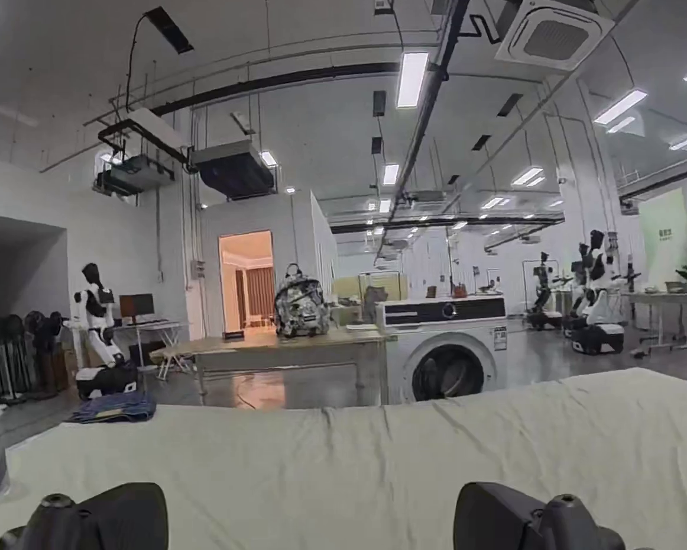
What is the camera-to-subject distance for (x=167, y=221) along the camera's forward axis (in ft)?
19.20

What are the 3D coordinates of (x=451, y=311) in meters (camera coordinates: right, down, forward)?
(0.483, 0.150, 1.458)

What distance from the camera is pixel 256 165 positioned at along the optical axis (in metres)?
5.51

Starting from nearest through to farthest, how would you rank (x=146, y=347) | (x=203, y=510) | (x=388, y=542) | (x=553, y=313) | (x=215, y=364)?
(x=388, y=542), (x=203, y=510), (x=215, y=364), (x=146, y=347), (x=553, y=313)

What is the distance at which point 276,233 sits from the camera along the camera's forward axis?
6.55 metres

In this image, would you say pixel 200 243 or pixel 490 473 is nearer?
pixel 490 473

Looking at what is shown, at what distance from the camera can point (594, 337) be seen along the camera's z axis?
3407 mm

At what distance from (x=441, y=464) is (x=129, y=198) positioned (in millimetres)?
7052

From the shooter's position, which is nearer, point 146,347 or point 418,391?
point 418,391

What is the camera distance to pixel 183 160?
546.2cm

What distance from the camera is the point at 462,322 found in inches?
57.00

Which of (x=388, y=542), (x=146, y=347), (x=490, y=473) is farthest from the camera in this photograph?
(x=146, y=347)

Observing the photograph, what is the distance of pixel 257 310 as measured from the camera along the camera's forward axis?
263.37 inches

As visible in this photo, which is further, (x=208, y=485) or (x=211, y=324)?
(x=211, y=324)

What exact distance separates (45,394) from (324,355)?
409.1 centimetres

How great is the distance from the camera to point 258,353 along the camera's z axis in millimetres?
1336

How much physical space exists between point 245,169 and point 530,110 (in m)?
6.58

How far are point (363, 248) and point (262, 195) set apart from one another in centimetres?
286.3

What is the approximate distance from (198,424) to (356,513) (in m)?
0.57

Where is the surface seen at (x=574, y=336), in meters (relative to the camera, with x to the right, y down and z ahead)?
(3.046, 0.668, 3.732)

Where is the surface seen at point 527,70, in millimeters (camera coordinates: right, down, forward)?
(3749, -4236, 5512)

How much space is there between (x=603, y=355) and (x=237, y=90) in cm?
571.2

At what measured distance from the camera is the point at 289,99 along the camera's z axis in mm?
6414
